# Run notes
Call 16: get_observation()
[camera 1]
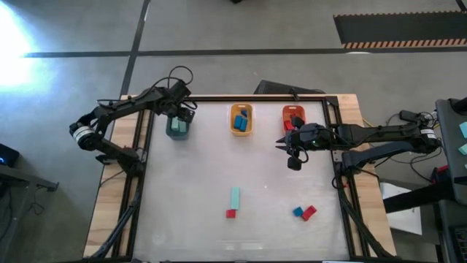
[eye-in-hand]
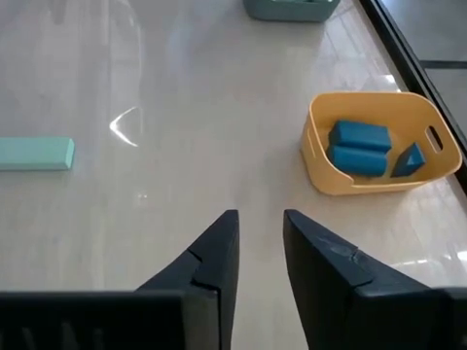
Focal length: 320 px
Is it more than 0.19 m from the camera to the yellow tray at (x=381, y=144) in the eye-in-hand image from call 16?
yes
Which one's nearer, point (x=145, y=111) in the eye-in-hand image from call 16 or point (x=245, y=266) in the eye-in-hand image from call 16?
point (x=245, y=266) in the eye-in-hand image from call 16
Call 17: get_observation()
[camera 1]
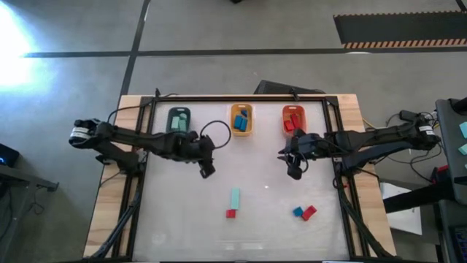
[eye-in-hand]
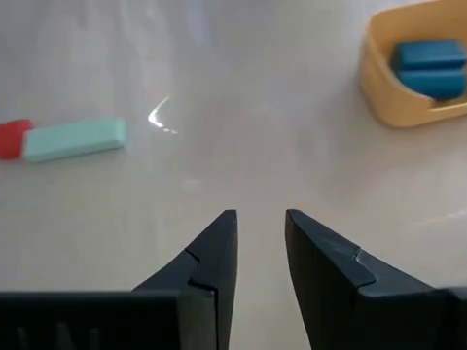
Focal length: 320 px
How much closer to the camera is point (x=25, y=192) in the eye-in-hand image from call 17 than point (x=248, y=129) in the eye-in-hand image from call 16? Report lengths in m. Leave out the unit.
0.076
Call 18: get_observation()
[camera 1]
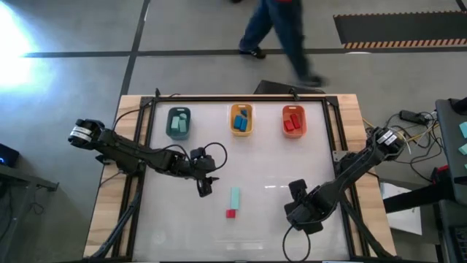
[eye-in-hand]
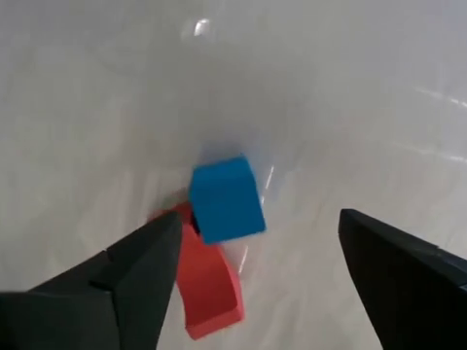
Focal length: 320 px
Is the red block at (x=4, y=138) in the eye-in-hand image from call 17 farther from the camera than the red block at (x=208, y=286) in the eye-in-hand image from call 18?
yes
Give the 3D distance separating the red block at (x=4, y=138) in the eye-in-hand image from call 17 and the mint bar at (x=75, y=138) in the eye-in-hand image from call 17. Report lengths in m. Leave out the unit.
0.067
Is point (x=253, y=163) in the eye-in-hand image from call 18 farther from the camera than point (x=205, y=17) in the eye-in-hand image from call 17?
no
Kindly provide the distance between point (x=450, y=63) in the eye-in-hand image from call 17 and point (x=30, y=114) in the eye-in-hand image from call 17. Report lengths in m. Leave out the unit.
0.419
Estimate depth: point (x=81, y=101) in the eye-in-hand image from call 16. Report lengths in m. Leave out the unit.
0.354
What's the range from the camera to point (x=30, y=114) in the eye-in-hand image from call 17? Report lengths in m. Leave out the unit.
0.331
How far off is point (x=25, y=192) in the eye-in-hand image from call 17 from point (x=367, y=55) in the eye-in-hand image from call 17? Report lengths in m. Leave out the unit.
0.336
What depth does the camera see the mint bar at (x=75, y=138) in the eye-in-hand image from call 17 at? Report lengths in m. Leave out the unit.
0.295
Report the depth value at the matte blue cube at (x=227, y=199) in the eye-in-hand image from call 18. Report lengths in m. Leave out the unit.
0.137
